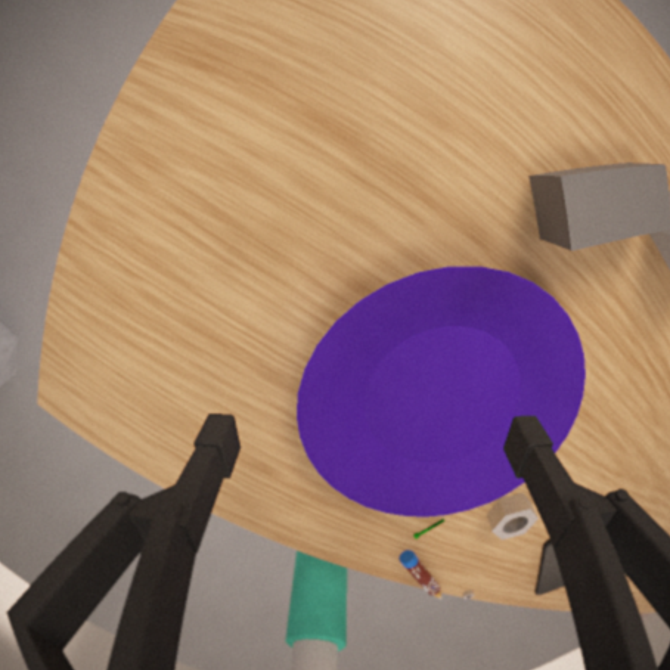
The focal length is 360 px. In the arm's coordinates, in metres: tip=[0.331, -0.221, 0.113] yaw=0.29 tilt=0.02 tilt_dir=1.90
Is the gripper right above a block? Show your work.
Block: pixel (601, 204)
Going straight down, the gripper lands at: (367, 337)
Offset right in the picture ≈ 0.118 m
Offset up in the picture ≈ 0.087 m
Picture right, in the arm's axes = (cos(yaw), sin(yaw)) = (cos(0.29), sin(0.29)) = (0.958, 0.286)
Picture up, in the arm's axes = (-sin(yaw), cos(yaw)) = (-0.286, 0.958)
Move = offset right × picture right + offset up × picture up = 0.118 × (0.958, 0.286) + 0.087 × (-0.286, 0.958) = (0.088, 0.117) m
Goal = tip + move = (0.331, -0.221) + (0.088, 0.117) = (0.419, -0.104) m
Distance to move = √(0.088² + 0.117²) = 0.146 m
Lined up (within 0.02 m)? 0.146 ≥ 0.02, so no
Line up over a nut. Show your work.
Nut: pixel (509, 511)
Going straight down, the gripper lands at: (367, 337)
Offset right in the picture ≈ 0.128 m
Offset up in the picture ≈ -0.155 m
Picture right, in the arm's axes = (cos(yaw), sin(yaw)) = (cos(0.29), sin(0.29)) = (0.958, 0.286)
Picture up, in the arm's axes = (-sin(yaw), cos(yaw)) = (-0.286, 0.958)
Move = offset right × picture right + offset up × picture up = 0.128 × (0.958, 0.286) + (-0.155) × (-0.286, 0.958) = (0.167, -0.112) m
Goal = tip + move = (0.331, -0.221) + (0.167, -0.112) = (0.498, -0.333) m
Distance to move = √(0.167² + (-0.112)²) = 0.201 m
Lined up before the move (within 0.02 m)? 0.201 ≥ 0.02, so no
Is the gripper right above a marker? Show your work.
Marker: pixel (419, 573)
Going straight down, the gripper lands at: (367, 337)
Offset right in the picture ≈ 0.064 m
Offset up in the picture ≈ -0.251 m
Picture right, in the arm's axes = (cos(yaw), sin(yaw)) = (cos(0.29), sin(0.29)) = (0.958, 0.286)
Picture up, in the arm's axes = (-sin(yaw), cos(yaw)) = (-0.286, 0.958)
Move = offset right × picture right + offset up × picture up = 0.064 × (0.958, 0.286) + (-0.251) × (-0.286, 0.958) = (0.133, -0.222) m
Goal = tip + move = (0.331, -0.221) + (0.133, -0.222) = (0.464, -0.443) m
Distance to move = √(0.133² + (-0.222)²) = 0.259 m
Lined up (within 0.02 m)? 0.259 ≥ 0.02, so no
